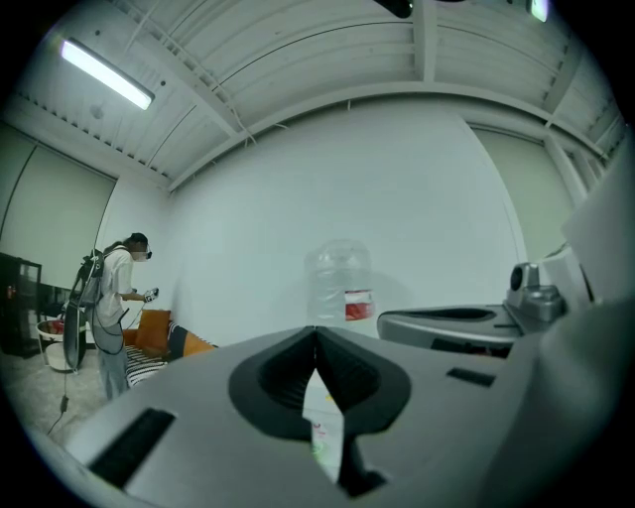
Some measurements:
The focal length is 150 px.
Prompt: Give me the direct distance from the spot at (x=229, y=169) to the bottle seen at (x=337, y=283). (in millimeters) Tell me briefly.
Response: Just about 1800 mm.

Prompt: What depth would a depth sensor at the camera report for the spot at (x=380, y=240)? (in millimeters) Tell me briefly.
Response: About 756 mm from the camera.

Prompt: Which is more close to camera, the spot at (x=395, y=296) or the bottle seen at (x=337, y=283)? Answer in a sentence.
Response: The bottle seen at (x=337, y=283) is closer.

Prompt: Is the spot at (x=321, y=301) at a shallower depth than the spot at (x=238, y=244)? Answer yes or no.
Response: yes

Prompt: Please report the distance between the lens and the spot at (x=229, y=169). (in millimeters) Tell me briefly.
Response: Looks like 1445 mm.

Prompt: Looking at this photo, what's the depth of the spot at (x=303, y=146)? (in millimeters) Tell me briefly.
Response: About 1115 mm.

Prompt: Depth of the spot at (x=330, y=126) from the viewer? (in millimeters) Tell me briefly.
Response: Approximately 1075 mm.

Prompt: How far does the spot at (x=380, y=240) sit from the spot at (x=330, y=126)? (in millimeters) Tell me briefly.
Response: Straight line: 1119 mm.

